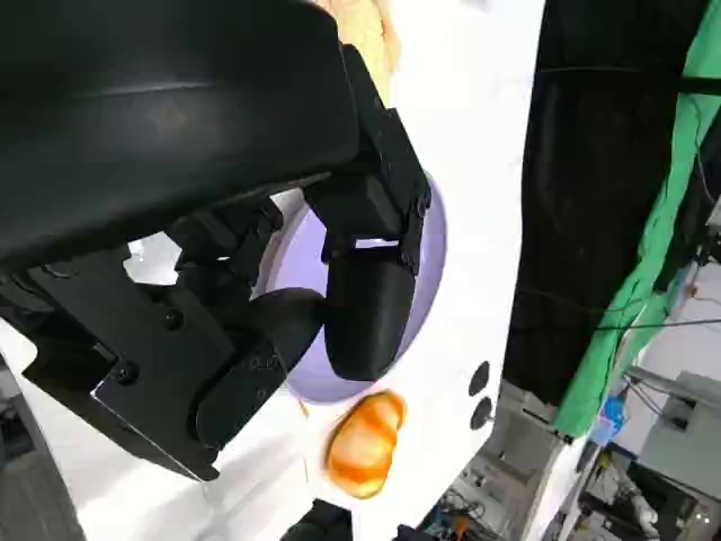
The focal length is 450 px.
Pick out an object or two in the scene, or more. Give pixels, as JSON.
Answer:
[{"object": "plate", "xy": [426, 265]}]

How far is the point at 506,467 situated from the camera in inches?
46.71

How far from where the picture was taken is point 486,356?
0.628 m

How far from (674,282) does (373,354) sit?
1285 millimetres

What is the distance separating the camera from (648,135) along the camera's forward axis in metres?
0.706

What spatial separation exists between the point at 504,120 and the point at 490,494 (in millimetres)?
1930

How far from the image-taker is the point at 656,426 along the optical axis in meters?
1.129

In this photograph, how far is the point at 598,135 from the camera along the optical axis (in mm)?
751

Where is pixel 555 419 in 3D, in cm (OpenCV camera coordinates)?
(39.3, 30.7, 91.5)

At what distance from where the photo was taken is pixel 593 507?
1.801 m

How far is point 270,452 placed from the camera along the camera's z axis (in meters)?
0.347

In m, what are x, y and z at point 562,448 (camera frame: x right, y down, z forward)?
(0.422, 0.379, 0.947)

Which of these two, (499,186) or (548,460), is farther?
(548,460)

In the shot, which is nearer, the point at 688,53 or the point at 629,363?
the point at 688,53

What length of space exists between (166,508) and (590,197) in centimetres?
78.3

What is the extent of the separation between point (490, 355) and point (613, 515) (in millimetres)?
1559

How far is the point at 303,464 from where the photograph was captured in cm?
38.5
